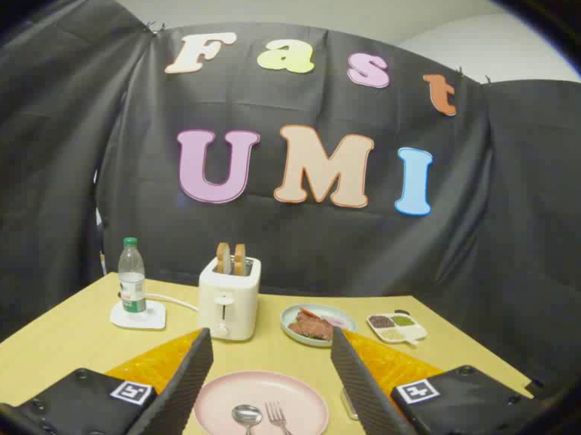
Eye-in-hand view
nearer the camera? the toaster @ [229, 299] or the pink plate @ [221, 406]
pink plate
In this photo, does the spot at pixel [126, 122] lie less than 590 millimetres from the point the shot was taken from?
nope
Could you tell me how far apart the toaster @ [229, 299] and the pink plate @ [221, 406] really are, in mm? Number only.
243
